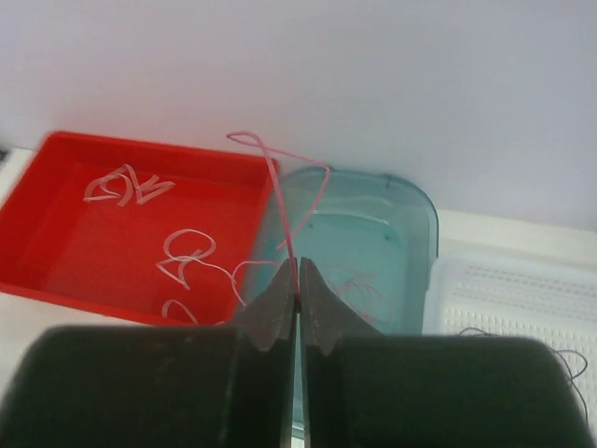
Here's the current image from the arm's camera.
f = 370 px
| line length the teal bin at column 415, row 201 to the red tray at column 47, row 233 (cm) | 64 |
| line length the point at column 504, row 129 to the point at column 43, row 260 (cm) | 74 |
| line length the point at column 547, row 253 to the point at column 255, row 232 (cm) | 46 |
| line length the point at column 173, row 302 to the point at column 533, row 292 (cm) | 54 |
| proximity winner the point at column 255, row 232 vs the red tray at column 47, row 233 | point at column 255, row 232 |
